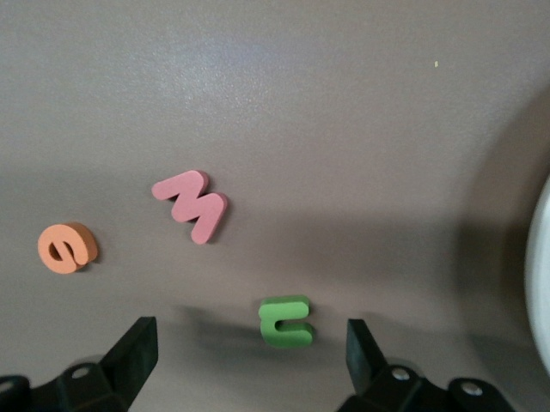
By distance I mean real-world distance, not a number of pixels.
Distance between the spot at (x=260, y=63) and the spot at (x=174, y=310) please 12.9 cm
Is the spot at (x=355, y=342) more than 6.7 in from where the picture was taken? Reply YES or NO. NO
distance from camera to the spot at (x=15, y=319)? 18.2 cm
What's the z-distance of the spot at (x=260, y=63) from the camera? 15.1 cm
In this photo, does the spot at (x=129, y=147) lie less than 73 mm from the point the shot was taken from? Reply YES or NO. NO
